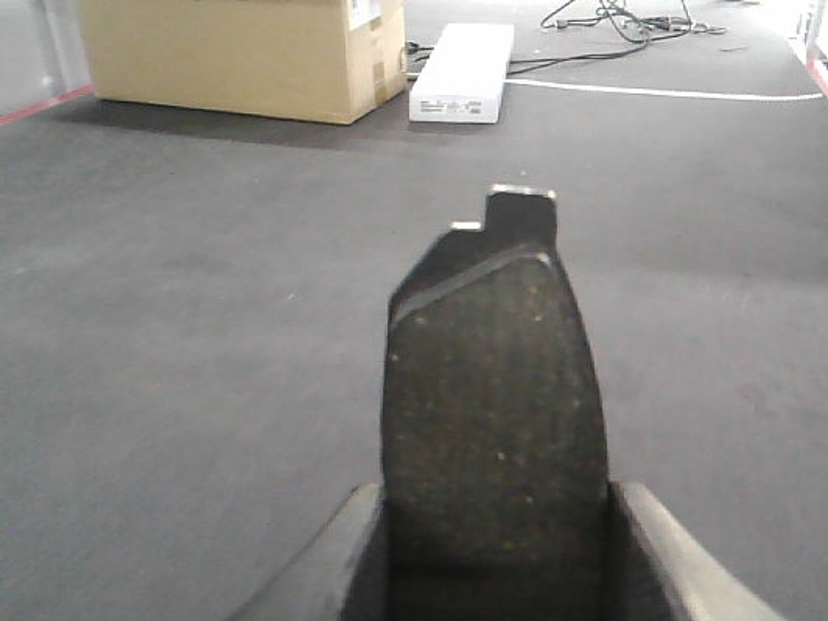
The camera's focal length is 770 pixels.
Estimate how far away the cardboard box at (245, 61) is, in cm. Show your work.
Actual span ≈ 49.6 cm
Endpoints: (89, 61), (405, 61)
Span in pixels = 405 - 89 = 316 px
Distance = focal length · actual span / span in pixels = 770 · 49.6 / 316 = 120.9 cm
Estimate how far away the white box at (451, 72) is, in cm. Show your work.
Actual span ≈ 13.6 cm
Endpoints: (421, 71), (504, 74)
Span in pixels = √((504 - 421)² + (74 - 71)²) = 83 px
Distance = focal length · actual span / span in pixels = 770 · 13.6 / 83 = 126.2 cm
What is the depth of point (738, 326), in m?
0.676
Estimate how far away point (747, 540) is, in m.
0.460
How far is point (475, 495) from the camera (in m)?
0.117
